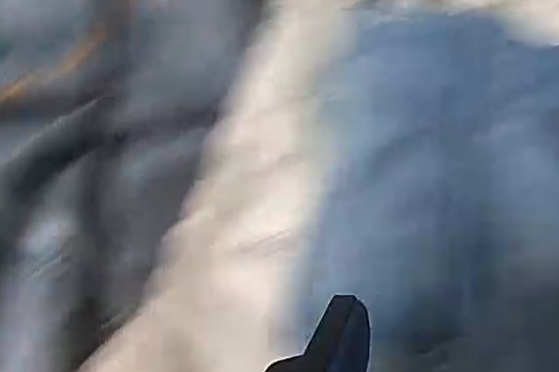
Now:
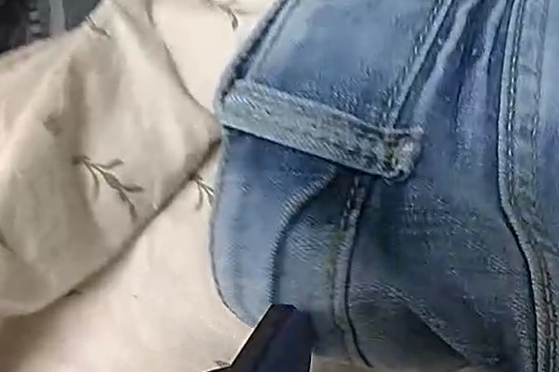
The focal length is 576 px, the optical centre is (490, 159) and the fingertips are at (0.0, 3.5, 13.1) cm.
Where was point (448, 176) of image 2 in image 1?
[500, 364]
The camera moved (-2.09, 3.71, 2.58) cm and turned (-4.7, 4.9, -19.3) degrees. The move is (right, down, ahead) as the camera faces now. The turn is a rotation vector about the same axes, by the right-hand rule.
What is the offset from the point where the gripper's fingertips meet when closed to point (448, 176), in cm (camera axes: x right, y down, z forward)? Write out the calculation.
Same point in image 1: (500, 364)
Lens distortion: too large to triangulate
Depth ≈ 13.8 cm
Right of the camera = (x - centre x) · depth / focal length = (448 - 490) · 13.8 / 576 = -1.0 cm
Down from the camera = (y - centre y) · depth / focal length = (176 - 159) · 13.8 / 576 = 0.4 cm
Offset = (right, down, depth) - fingertips = (-1.0, 0.4, 13.8) - (0.0, 3.5, 13.1) = (-1.0, -3.1, 0.7) cm
Would closing now pinch that exact spot? no
